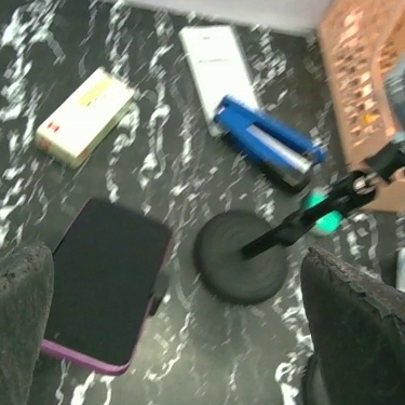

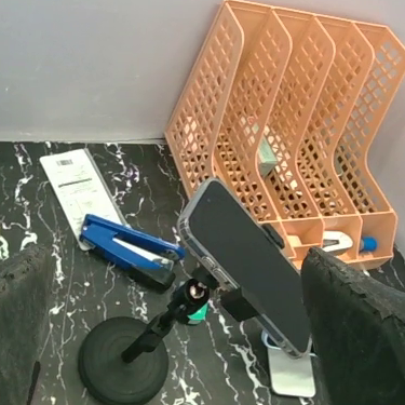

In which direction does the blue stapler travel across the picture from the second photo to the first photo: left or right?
Right.
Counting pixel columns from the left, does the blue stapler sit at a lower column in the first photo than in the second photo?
No.
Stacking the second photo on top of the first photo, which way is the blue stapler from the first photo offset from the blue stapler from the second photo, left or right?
Right.
